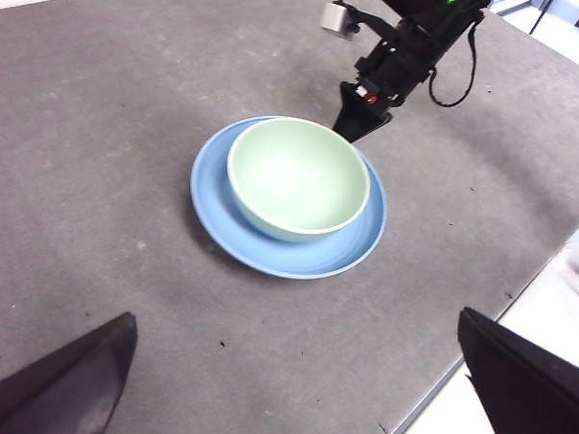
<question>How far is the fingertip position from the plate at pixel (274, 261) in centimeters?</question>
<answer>31.7</answer>
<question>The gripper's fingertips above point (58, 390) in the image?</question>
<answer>yes</answer>
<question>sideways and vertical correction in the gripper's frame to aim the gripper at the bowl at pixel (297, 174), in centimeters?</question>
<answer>0.3 to the left, 5.8 down</answer>
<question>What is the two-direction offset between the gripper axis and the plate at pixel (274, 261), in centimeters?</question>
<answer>2.6 to the left, 12.3 down</answer>
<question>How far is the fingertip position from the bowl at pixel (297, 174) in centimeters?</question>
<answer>38.7</answer>
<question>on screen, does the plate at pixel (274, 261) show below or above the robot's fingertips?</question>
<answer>above</answer>
